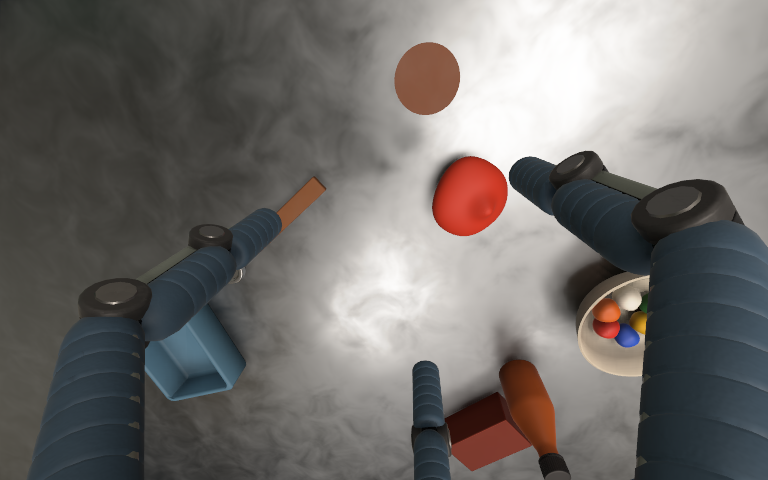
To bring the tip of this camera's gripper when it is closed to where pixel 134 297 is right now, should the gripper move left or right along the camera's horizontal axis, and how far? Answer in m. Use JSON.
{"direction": "left", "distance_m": 0.075}

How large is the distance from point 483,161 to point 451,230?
8.1 centimetres

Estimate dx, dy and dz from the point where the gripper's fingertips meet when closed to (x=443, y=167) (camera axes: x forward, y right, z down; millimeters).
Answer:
(206, 59, -97)

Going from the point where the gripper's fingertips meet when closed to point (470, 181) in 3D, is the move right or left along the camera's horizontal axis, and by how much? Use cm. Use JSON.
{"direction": "right", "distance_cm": 7.9}

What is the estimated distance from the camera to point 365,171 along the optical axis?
38.2cm

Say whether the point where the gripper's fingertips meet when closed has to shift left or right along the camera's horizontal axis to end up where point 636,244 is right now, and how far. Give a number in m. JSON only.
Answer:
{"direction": "right", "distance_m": 0.044}

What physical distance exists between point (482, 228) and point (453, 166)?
0.079 meters

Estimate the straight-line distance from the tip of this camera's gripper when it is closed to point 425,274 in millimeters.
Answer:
271

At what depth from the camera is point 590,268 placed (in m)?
0.408

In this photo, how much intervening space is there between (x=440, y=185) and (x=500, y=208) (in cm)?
7.4

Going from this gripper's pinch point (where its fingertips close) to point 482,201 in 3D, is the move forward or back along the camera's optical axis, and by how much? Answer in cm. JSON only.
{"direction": "forward", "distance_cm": 16.4}

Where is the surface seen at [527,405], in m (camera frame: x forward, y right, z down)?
(0.409, 0.183, 0.211)

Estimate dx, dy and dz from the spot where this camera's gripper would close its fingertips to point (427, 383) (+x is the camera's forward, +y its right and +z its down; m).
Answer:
(0.008, 0.014, 0.065)

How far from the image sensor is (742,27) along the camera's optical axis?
299 millimetres

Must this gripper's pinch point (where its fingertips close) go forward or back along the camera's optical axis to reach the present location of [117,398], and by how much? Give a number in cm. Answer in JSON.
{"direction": "back", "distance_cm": 10.3}

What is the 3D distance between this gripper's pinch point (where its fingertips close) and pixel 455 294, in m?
0.294

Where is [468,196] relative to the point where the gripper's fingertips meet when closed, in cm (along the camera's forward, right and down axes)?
(16.8, 7.8, -5.8)

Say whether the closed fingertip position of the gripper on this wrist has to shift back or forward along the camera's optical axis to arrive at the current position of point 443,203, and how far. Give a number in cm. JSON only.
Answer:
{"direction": "forward", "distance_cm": 17.6}

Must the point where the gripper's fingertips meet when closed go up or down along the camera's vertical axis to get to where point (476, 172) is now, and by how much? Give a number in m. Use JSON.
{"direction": "up", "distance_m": 0.083}

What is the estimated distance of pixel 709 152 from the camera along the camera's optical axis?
1.127 ft
